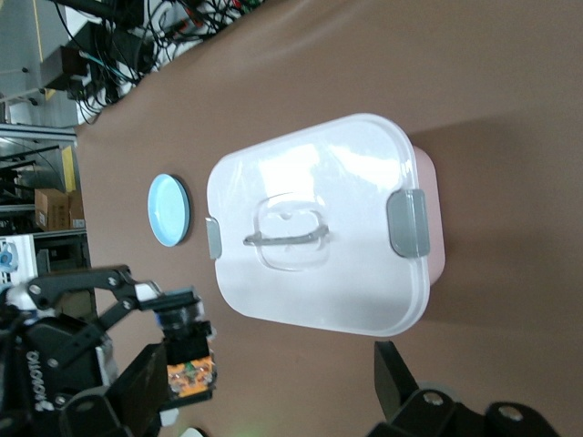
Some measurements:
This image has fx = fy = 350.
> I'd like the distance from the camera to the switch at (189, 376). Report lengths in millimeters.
240 millimeters.
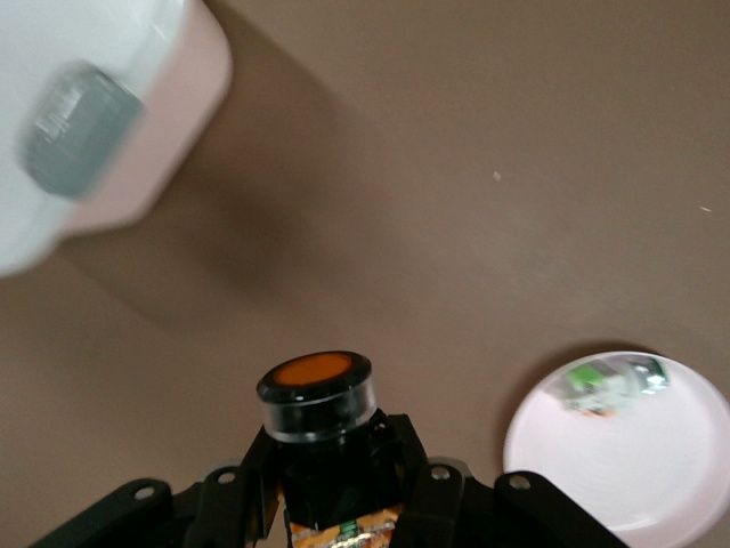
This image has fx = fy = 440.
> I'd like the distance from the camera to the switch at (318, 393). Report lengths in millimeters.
120 millimeters.
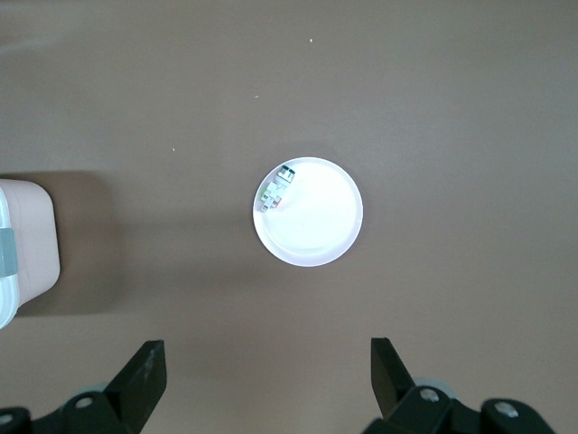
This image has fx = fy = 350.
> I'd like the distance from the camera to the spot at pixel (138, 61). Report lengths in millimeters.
583 millimeters.
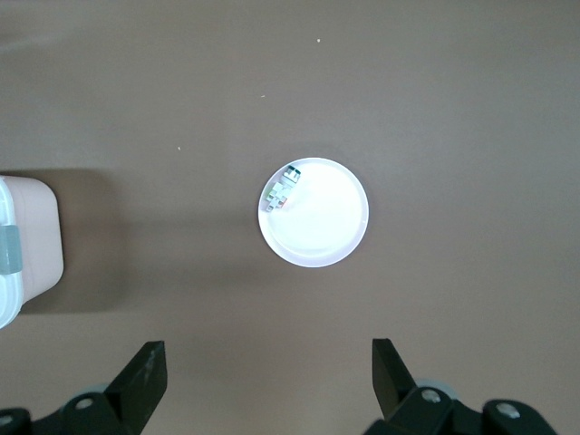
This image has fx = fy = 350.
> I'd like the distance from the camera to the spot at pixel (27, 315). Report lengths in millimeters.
634 millimeters.
